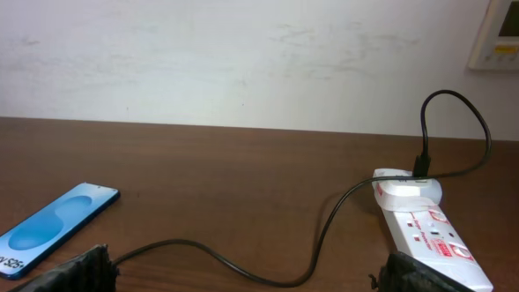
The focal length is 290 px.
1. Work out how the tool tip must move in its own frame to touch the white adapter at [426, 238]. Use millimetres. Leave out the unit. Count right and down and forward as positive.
[188, 132, 169]
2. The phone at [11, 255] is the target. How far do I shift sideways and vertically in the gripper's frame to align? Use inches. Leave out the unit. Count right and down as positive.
[-10.1, 5.9]
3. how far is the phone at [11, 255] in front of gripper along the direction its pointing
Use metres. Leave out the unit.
0.160
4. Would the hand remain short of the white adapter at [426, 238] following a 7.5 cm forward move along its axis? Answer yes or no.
yes
